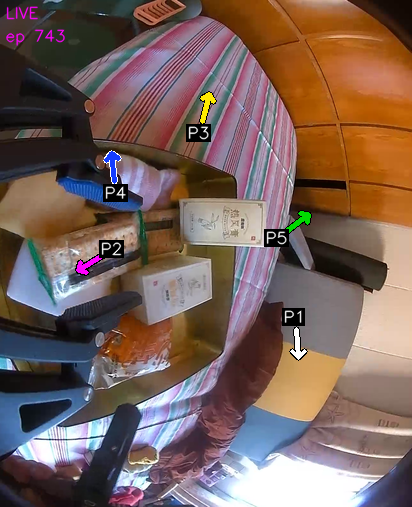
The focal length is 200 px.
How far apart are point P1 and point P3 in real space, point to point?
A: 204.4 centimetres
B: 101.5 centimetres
B
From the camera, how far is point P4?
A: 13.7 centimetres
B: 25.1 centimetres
A
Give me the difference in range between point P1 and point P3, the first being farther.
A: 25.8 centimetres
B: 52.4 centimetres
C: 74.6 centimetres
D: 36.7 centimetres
B
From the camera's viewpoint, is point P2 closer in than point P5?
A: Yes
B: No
A
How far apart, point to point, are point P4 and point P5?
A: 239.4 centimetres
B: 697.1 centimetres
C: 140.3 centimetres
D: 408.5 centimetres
C
